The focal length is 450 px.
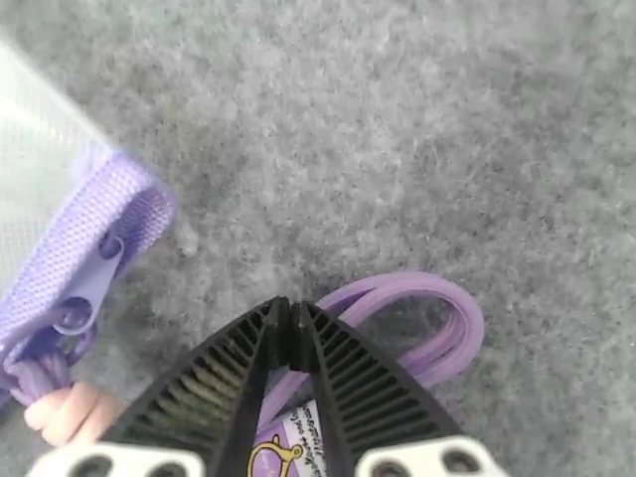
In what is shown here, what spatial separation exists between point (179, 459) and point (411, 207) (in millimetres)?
96

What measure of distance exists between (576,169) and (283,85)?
9.6 cm

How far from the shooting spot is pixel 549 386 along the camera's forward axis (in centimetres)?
13.3

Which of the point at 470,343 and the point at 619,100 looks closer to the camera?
the point at 470,343

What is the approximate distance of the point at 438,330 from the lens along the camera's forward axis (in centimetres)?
13.4

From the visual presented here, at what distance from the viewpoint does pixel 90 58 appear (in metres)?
0.144

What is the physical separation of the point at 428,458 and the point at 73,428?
7.6 centimetres

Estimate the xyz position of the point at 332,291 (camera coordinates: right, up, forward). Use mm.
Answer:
(2, -16, 135)

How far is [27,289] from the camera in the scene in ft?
0.313

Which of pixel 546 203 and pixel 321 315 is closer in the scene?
pixel 321 315

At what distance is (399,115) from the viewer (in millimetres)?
142

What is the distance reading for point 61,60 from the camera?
0.470 feet

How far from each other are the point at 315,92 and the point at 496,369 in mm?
101

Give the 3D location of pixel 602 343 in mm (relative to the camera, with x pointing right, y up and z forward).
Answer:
(82, -31, 135)

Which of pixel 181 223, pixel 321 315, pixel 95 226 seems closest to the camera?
pixel 95 226

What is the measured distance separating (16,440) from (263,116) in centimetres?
12.2

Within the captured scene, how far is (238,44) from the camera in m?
0.145

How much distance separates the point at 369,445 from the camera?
77mm

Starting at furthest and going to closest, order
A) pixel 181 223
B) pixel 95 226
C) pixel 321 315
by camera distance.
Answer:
pixel 181 223 → pixel 321 315 → pixel 95 226

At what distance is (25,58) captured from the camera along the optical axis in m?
0.143

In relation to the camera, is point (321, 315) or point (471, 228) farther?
point (471, 228)

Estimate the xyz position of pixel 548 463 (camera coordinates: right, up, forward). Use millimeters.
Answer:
(64, -65, 130)

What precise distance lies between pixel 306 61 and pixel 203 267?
0.073 metres
